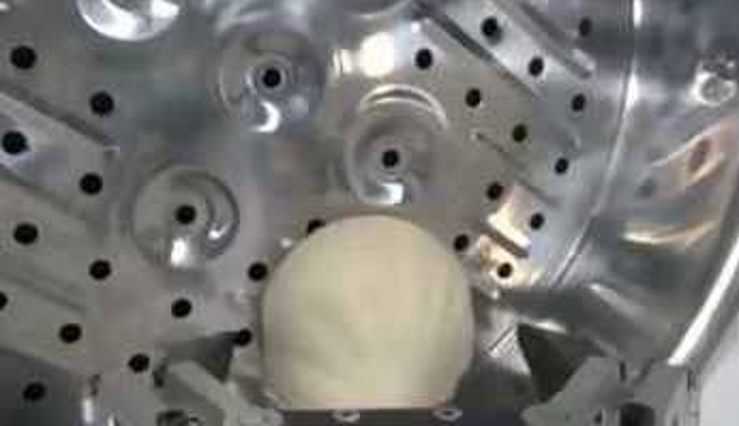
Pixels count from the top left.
When the surface at (624, 302) and the surface at (16, 362) are compared by camera distance, the farther is the surface at (624, 302).
The camera depth at the surface at (206, 326) is 25 centimetres.
Of the two, the surface at (470, 272) and the surface at (80, 343), the one nearest the camera is the surface at (80, 343).
The depth of the surface at (93, 287) is 22 centimetres.
From the viewpoint of this photo, the surface at (637, 174) is 26 centimetres away.
